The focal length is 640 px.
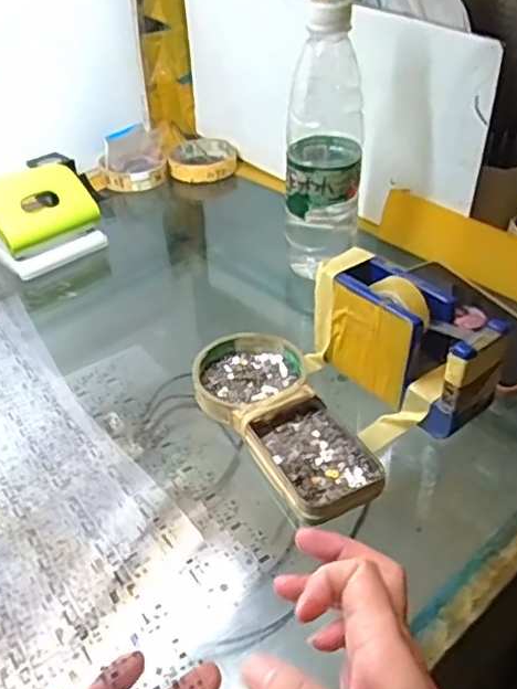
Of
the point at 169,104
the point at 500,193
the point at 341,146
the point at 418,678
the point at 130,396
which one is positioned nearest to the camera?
the point at 418,678

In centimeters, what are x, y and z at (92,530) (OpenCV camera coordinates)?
(-8.8, 9.9, 33.6)

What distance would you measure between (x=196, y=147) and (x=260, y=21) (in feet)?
0.642

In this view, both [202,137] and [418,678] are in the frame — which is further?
[202,137]

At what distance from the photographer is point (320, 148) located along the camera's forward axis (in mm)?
588

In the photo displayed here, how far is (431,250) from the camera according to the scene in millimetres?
639

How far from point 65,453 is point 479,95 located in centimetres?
43.4

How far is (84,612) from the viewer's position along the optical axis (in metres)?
0.292

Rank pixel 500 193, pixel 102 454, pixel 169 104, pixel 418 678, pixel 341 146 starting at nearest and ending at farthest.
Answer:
pixel 418 678 → pixel 102 454 → pixel 341 146 → pixel 500 193 → pixel 169 104

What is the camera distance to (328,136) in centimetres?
58.2

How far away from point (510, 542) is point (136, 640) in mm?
234

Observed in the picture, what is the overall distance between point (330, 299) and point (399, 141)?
23.7cm

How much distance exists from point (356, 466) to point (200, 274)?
2.149 feet

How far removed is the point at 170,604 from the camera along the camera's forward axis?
0.947 feet

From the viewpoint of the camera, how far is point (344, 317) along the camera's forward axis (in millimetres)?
472

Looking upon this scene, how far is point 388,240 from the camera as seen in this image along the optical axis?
67.0 cm

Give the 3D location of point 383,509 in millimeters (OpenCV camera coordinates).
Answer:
(115, 152, 588)

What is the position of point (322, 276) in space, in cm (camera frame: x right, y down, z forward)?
(4.6, -4.9, 47.1)

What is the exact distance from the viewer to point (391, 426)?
0.463 metres

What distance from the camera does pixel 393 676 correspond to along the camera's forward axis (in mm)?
249

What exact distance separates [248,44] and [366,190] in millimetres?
222

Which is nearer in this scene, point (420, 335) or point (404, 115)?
point (420, 335)

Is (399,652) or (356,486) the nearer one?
(399,652)
